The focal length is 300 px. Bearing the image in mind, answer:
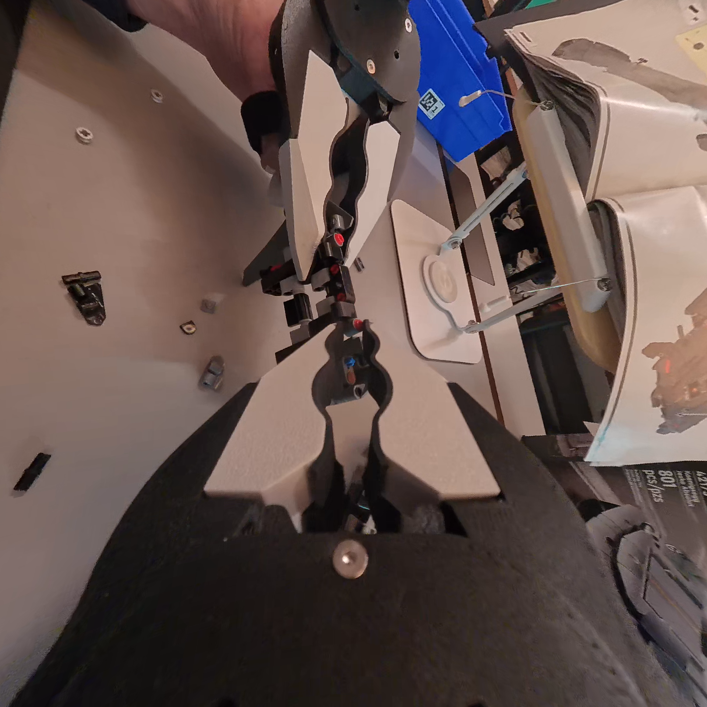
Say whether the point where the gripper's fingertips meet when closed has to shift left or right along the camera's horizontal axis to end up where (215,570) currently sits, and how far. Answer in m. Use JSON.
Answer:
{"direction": "left", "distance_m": 0.023}

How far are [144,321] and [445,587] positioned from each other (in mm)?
203

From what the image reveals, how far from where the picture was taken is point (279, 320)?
0.243 meters

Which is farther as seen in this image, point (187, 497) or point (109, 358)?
point (109, 358)

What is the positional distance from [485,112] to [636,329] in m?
0.481

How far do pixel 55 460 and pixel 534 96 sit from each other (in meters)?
0.490

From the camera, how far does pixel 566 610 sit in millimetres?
44

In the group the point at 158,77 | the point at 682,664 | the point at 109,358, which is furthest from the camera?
the point at 682,664

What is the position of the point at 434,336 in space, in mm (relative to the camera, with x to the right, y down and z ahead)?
(104, -22, 380)

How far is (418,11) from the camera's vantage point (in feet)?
1.279

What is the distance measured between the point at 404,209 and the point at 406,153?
242 millimetres

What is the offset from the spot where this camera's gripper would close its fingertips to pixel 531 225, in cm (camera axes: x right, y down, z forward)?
(108.1, -76.5, 164.9)

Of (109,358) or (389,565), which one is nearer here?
(389,565)

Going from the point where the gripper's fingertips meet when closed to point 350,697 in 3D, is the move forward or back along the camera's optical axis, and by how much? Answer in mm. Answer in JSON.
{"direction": "back", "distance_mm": 116}

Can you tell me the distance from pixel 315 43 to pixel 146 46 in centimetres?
18.9

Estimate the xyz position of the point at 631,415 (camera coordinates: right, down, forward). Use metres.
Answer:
(0.226, 0.051, 0.242)

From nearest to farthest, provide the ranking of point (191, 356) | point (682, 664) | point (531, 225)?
point (191, 356), point (682, 664), point (531, 225)

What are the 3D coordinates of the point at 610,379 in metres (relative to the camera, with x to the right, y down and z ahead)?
(0.900, 0.092, 1.040)

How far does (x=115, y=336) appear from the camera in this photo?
6.68 inches

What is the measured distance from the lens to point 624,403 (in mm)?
238

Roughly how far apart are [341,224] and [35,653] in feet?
0.781

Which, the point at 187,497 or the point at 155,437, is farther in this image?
the point at 155,437

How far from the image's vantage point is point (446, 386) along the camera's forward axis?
93 mm

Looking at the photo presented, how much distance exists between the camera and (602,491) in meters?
0.349

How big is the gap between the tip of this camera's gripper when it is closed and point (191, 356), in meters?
0.114

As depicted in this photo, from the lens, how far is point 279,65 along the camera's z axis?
13.2 cm

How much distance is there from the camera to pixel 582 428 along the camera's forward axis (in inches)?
43.05
